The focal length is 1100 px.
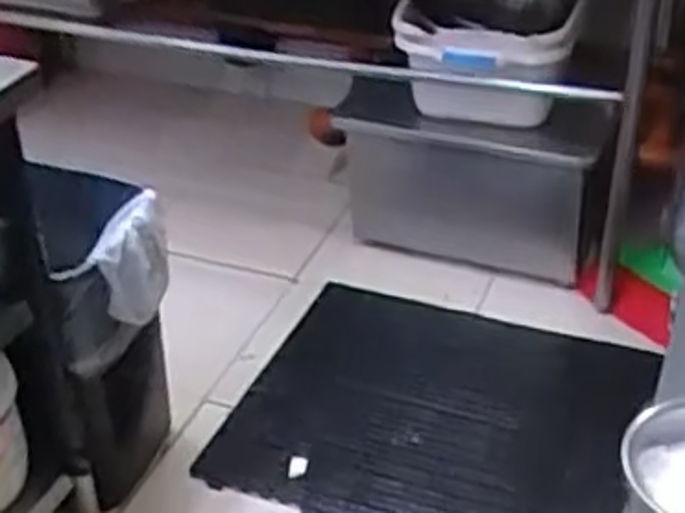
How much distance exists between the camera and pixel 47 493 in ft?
5.517

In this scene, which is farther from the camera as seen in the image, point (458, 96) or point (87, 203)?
point (458, 96)

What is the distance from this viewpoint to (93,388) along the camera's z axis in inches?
63.32

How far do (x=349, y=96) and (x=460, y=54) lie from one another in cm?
32.2

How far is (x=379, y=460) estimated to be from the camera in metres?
1.874

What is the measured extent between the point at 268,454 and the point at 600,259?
711 mm

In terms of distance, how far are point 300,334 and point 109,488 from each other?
0.451 metres

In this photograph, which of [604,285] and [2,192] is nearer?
[2,192]

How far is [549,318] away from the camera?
2.127 m

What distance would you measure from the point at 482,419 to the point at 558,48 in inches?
25.58

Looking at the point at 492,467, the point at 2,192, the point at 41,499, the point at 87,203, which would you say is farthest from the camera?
the point at 492,467

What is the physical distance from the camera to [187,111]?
256.5 cm

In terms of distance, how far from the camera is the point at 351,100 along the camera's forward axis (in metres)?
2.113

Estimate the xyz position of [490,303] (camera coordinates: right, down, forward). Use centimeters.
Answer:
(29.6, 9.4, 219.1)

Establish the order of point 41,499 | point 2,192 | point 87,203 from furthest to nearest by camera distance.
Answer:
point 41,499
point 87,203
point 2,192

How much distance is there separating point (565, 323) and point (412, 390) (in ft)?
1.132

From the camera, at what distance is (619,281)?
2.025 meters

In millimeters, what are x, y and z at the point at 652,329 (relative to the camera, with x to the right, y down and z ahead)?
(573, 135, 2013)

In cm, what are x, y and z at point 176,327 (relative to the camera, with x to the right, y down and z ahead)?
(-30.2, 12.9, 200.8)

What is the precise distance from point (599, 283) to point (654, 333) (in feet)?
0.453

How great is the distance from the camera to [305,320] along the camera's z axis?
2.025 metres

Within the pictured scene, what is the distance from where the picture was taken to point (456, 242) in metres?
2.161

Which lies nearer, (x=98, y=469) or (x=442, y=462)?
(x=98, y=469)
